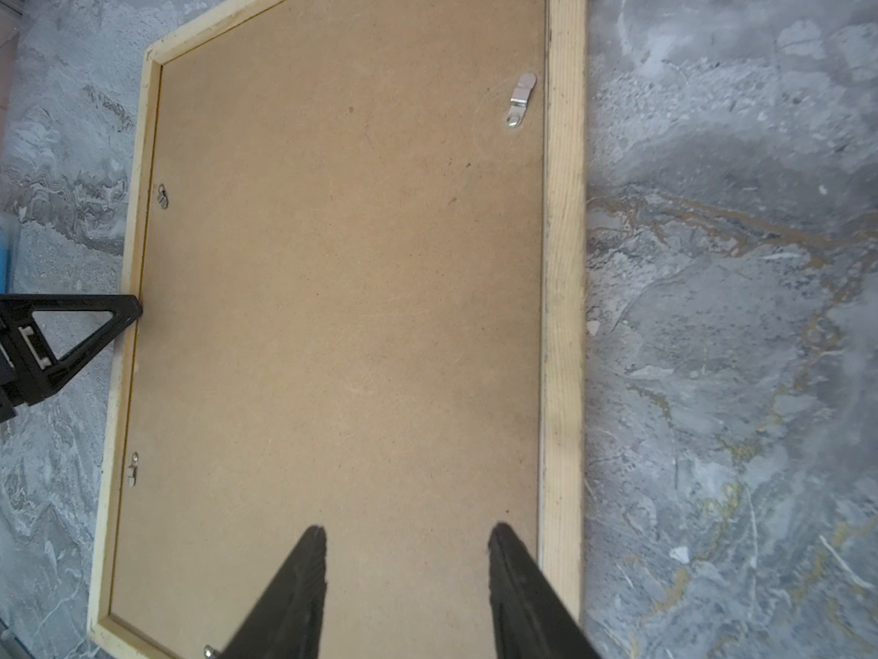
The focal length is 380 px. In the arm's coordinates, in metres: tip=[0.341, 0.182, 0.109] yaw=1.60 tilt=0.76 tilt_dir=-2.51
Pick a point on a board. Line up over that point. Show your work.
Board: pixel (347, 368)
Going straight down, the gripper lands at: (497, 472)
Gap right in the image ≈ -0.083 m
Gap up in the image ≈ 0.046 m
Image right, in the arm's axes = (cos(yaw), sin(yaw)) = (cos(1.60), sin(1.60)) = (-0.029, 1.000)
Image up, in the arm's axes = (-sin(yaw), cos(yaw)) = (-1.000, -0.029)
Move = gap right × image right + gap up × image up = -0.083 × (-0.029, 1.000) + 0.046 × (-1.000, -0.029) = (-0.044, -0.084) m
New position = tip + move = (0.341, 0.182) + (-0.044, -0.084) = (0.297, 0.098) m
Distance to move = √((-0.044)² + (-0.084)²) = 0.095 m
Lined up to begin with (within 0.02 m)? 0.095 ≥ 0.02, so no
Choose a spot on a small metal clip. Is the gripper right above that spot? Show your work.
Small metal clip: pixel (518, 102)
Going straight down, the gripper lands at: (497, 472)
Gap right in the image ≈ 0.019 m
Gap up in the image ≈ 0.162 m
Image right, in the arm's axes = (cos(yaw), sin(yaw)) = (cos(1.60), sin(1.60)) = (-0.029, 1.000)
Image up, in the arm's axes = (-sin(yaw), cos(yaw)) = (-1.000, -0.029)
Move = gap right × image right + gap up × image up = 0.019 × (-0.029, 1.000) + 0.162 × (-1.000, -0.029) = (-0.163, 0.014) m
New position = tip + move = (0.341, 0.182) + (-0.163, 0.014) = (0.178, 0.196) m
Distance to move = √((-0.163)² + 0.014²) = 0.164 m
Lined up (within 0.02 m)? 0.164 ≥ 0.02, so no
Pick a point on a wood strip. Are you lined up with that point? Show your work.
Wood strip: pixel (564, 177)
Going straight down, the gripper lands at: (497, 472)
Gap right in the image ≈ 0.037 m
Gap up in the image ≈ 0.121 m
Image right, in the arm's axes = (cos(yaw), sin(yaw)) = (cos(1.60), sin(1.60)) = (-0.029, 1.000)
Image up, in the arm's axes = (-sin(yaw), cos(yaw)) = (-1.000, -0.029)
Move = gap right × image right + gap up × image up = 0.037 × (-0.029, 1.000) + 0.121 × (-1.000, -0.029) = (-0.122, 0.033) m
New position = tip + move = (0.341, 0.182) + (-0.122, 0.033) = (0.219, 0.215) m
Distance to move = √((-0.122)² + 0.033²) = 0.126 m
Lined up (within 0.02 m)? 0.126 ≥ 0.02, so no
